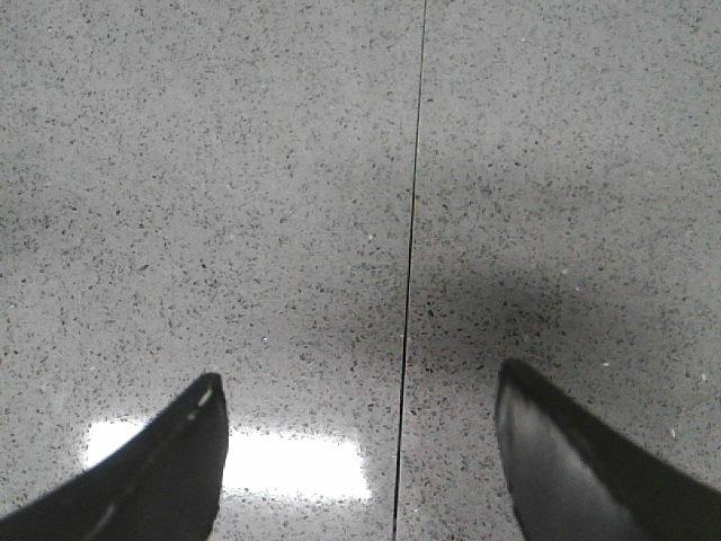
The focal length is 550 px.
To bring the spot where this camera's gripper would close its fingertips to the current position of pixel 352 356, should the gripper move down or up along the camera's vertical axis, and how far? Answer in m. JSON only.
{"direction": "down", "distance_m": 0.024}

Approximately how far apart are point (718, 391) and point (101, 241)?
0.35 meters

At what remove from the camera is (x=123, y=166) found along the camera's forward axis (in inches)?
13.06

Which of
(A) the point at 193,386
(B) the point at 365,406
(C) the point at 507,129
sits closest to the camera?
(A) the point at 193,386

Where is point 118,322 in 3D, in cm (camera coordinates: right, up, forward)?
(-13.5, -3.7, 31.6)

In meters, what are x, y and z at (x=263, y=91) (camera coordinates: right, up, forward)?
(-0.057, 0.101, 0.338)

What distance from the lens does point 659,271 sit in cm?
31.5

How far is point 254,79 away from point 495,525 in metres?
0.29

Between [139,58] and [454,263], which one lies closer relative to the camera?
[454,263]

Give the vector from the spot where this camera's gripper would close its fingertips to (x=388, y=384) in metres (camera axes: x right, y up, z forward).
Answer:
(0.014, -0.039, 0.191)

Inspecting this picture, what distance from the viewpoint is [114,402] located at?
1.014 feet

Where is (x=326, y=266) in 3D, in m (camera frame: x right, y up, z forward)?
(-0.018, -0.005, 0.319)

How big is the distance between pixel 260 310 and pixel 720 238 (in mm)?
264

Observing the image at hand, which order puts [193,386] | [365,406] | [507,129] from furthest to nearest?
[507,129] → [365,406] → [193,386]

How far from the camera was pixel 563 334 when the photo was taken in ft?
1.02

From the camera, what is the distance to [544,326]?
0.31 meters

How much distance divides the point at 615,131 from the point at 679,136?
0.121 feet

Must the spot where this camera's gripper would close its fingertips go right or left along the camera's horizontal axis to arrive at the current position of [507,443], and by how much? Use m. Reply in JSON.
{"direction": "right", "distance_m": 0.026}

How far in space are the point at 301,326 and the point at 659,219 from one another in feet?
0.70

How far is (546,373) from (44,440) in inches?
10.95

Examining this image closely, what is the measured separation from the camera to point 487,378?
0.31 m

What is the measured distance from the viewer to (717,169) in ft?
1.06

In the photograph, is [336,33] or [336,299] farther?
[336,33]

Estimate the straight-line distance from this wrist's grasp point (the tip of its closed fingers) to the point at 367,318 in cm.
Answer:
19.8

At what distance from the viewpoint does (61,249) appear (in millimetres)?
324

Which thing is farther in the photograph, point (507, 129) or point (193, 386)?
point (507, 129)

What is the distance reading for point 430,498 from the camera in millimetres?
298
